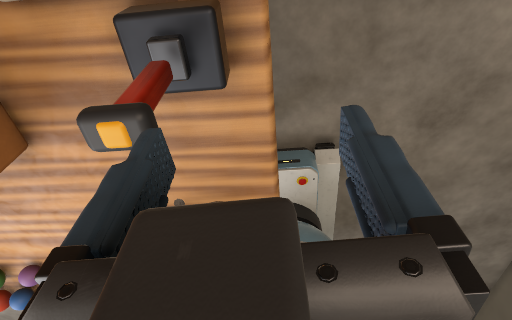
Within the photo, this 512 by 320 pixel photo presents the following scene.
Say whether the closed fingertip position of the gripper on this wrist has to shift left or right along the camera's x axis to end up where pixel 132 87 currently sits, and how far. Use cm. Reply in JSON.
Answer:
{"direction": "left", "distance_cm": 10.5}

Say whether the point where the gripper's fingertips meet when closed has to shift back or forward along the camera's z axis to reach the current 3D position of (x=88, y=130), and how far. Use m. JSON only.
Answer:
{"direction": "forward", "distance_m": 0.061}

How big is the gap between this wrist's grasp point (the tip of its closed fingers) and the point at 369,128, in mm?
59

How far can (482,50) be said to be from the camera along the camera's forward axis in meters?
1.130

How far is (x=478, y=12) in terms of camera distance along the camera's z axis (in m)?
1.052

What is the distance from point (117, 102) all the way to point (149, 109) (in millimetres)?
37

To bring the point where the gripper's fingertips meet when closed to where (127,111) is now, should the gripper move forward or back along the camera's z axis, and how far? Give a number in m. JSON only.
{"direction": "forward", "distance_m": 0.056}

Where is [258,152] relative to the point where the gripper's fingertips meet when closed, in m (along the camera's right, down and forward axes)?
(0.006, -0.002, 0.363)

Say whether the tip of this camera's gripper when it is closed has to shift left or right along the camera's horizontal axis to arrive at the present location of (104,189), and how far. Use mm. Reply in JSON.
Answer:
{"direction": "left", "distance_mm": 57}

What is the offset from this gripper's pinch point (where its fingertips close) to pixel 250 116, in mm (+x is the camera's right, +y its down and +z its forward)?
(-7, -59, 320)

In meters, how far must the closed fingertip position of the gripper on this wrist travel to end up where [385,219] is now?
0.084

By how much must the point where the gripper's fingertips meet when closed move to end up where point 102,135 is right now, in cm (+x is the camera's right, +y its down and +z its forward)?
(-11.0, -0.7, 6.1)

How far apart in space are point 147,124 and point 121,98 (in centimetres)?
4.6

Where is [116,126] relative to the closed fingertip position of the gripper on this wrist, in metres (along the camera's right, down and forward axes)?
(-0.098, -0.013, 0.057)

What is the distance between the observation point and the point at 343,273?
0.066 m

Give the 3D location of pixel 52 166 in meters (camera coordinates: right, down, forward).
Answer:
(-0.370, 0.012, 0.547)

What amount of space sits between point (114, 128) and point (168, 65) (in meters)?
0.124

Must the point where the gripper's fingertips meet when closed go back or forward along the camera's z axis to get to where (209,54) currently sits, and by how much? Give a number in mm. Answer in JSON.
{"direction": "forward", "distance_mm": 202}

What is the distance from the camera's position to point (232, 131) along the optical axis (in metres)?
0.496

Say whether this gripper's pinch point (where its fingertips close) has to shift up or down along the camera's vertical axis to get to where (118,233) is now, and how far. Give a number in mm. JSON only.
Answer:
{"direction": "down", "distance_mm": 35}
